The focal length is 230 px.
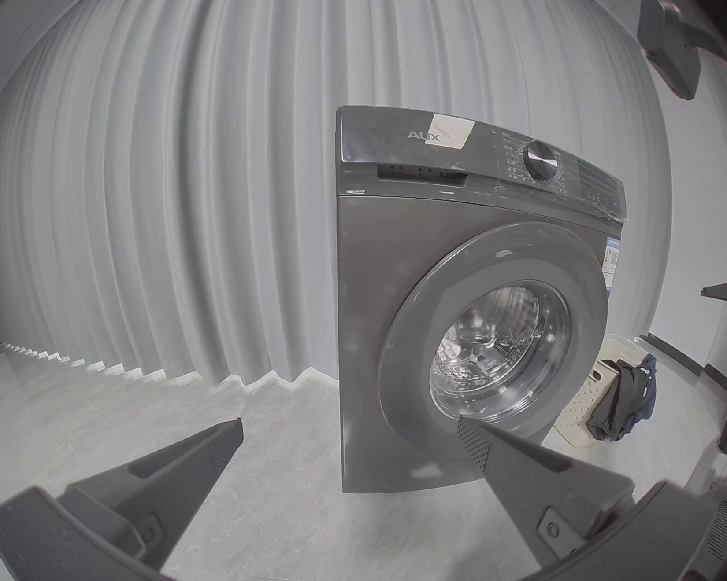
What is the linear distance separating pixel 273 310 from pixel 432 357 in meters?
0.691

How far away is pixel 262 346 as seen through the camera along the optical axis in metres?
0.928

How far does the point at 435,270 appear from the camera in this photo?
0.936ft

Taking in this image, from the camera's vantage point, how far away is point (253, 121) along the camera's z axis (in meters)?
0.639

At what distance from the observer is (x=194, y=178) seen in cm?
67.1

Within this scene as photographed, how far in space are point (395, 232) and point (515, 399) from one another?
440 mm

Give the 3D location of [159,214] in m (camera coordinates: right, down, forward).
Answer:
(-0.808, -0.324, 0.697)

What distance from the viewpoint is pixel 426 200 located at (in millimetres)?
288

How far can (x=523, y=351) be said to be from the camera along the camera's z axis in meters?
0.479

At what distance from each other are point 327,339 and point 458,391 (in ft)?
1.843

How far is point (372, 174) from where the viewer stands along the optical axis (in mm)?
273

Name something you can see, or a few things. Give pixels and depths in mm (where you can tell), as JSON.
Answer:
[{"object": "pleated pale curtain", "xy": [169, 216], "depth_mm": 656}, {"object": "pale marbled floor", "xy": [294, 507], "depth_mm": 437}, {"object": "glass", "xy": [500, 340]}, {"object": "grey washing machine", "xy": [375, 322], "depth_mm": 335}, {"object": "cream laundry basket", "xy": [582, 404]}]

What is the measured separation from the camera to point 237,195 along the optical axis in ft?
2.402

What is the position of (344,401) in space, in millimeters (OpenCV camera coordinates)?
(-32, 196, 376)

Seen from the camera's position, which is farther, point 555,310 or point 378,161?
point 555,310

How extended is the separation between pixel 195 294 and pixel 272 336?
1.184 ft

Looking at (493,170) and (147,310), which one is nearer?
(493,170)
